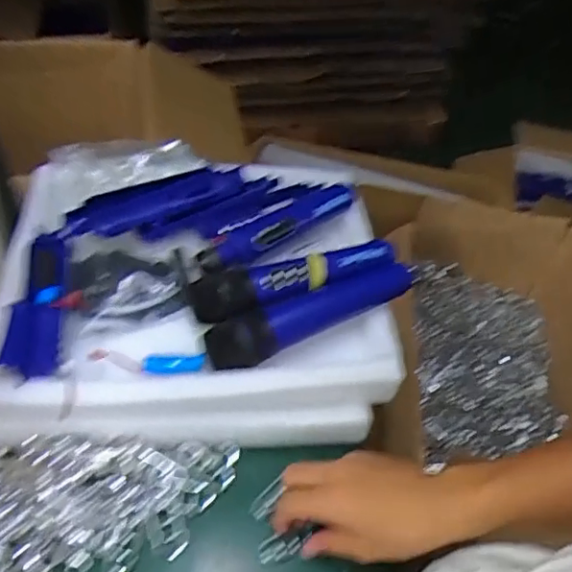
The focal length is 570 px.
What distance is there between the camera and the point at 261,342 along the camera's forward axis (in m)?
0.496

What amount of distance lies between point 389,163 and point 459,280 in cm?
44.4

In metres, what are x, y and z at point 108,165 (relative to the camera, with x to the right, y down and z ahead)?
(-0.197, -0.134, 0.633)

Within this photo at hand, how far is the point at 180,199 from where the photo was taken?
602 mm

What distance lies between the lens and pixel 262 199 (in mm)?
635

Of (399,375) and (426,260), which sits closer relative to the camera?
(399,375)

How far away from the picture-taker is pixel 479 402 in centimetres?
98.6

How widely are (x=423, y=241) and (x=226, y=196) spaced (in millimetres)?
551

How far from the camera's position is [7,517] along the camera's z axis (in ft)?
1.490

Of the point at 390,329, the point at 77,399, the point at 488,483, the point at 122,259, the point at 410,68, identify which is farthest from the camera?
the point at 410,68

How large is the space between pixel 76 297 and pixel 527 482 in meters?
0.394

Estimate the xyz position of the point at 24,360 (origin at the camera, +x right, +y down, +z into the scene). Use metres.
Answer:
(-0.213, 0.061, 0.465)

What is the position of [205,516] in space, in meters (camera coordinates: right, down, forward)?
(-0.068, 0.195, 0.482)

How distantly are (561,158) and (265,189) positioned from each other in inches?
56.65

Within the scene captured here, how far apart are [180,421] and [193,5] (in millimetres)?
1998

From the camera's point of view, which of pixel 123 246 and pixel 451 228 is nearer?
pixel 123 246

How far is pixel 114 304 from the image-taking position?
0.514 metres

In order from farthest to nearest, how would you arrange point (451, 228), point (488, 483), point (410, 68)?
1. point (410, 68)
2. point (451, 228)
3. point (488, 483)

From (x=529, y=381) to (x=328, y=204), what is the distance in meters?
0.608

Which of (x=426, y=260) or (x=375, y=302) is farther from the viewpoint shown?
(x=426, y=260)

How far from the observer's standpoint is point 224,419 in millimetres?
506

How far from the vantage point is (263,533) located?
0.479 metres

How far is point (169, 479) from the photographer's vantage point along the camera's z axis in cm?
49.2
